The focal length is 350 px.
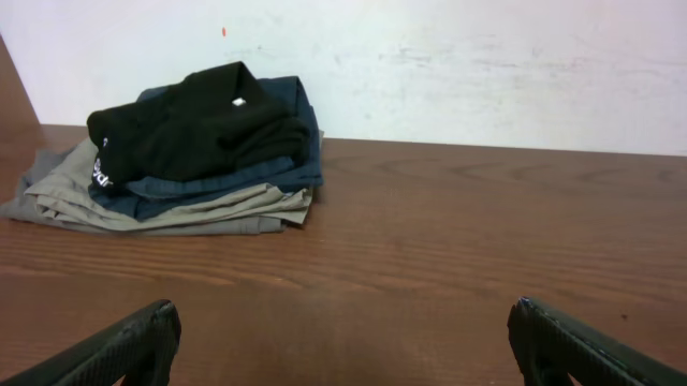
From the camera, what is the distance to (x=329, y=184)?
0.476 m

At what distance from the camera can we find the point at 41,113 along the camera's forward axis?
601 millimetres

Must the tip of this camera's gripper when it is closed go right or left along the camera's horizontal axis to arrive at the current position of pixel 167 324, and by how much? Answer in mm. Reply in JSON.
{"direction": "left", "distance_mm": 45}

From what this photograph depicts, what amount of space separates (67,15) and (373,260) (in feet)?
1.926

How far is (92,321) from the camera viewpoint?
0.915 feet

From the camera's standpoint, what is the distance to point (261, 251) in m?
0.359

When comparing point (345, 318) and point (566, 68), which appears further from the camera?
point (566, 68)

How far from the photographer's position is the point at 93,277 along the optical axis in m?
0.319

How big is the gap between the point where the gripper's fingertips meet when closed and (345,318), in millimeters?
210

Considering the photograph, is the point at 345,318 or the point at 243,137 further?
the point at 243,137

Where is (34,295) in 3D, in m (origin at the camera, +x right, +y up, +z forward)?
(-0.269, -0.088, 0.298)

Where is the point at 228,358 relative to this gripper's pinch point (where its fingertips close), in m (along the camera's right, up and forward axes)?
(-0.087, -0.089, 0.162)

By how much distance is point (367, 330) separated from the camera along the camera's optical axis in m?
0.283

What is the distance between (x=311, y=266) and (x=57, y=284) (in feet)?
0.747

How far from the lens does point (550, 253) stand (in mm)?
376

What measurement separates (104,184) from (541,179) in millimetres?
560

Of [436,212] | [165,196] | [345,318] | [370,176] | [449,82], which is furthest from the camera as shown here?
[449,82]

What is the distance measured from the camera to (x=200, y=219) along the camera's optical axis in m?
0.362

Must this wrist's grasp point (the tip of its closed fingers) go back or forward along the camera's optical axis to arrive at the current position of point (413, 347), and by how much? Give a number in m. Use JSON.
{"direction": "forward", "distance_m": 0.176}

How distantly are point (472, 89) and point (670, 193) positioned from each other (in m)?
0.322

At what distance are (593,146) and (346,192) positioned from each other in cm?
47.0

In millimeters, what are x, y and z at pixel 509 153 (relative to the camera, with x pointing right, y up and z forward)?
(279, 68, 594)

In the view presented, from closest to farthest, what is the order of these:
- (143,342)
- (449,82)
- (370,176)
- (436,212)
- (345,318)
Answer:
(143,342) → (345,318) → (436,212) → (370,176) → (449,82)

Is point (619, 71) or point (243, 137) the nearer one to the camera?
point (243, 137)

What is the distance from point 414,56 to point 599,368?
1.767 feet

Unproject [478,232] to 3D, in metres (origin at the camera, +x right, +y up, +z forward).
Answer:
(0.152, -0.044, 0.402)

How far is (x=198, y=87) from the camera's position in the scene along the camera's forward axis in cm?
44.1
